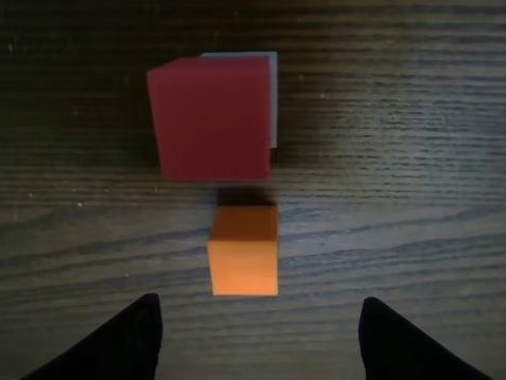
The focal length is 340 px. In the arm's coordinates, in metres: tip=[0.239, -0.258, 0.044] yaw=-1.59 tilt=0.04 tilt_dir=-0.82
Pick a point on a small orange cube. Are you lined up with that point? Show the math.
Small orange cube: pixel (244, 250)
Going straight down, the gripper lands at: (259, 252)
Error right in the picture: about -0.006 m
Error up in the picture: about 0.001 m
Picture right, in the arm's axes = (cos(yaw), sin(yaw)) = (cos(-1.59), sin(-1.59)) = (-0.019, -1.000)
Picture up, in the arm's axes = (-sin(yaw), cos(yaw)) = (1.000, -0.019)
Move = error right * picture right + error up * picture up = -0.006 * (-0.019, -1.000) + 0.001 * (1.000, -0.019) = (0.001, 0.006) m
New position = tip + move = (0.239, -0.258) + (0.001, 0.006) = (0.240, -0.252) m
Length of the move = sqrt(0.001^2 + 0.006^2) = 0.006 m
Lined up (within 0.02 m)? 0.006 < 0.02, so yes
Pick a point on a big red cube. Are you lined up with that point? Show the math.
Big red cube: pixel (213, 118)
Going straight down, the gripper lands at: (259, 252)
Error right in the picture: about -0.009 m
Error up in the picture: about 0.056 m
Picture right, in the arm's axes = (cos(yaw), sin(yaw)) = (cos(-1.59), sin(-1.59)) = (-0.019, -1.000)
Picture up, in the arm's axes = (-sin(yaw), cos(yaw)) = (1.000, -0.019)
Move = error right * picture right + error up * picture up = -0.009 * (-0.019, -1.000) + 0.056 * (1.000, -0.019) = (0.056, 0.008) m
New position = tip + move = (0.239, -0.258) + (0.056, 0.008) = (0.295, -0.250) m
Length of the move = sqrt(0.056^2 + 0.008^2) = 0.057 m
Lined up (within 0.02 m)? 0.057 >= 0.02, so no
